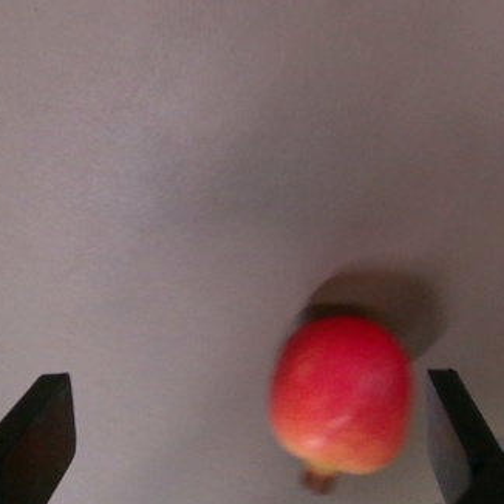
Q1. How wide must the gripper open to fit around the red-yellow fruit? Reply in plain English.
A1. Measured across, the red-yellow fruit comes to 7.6 cm.

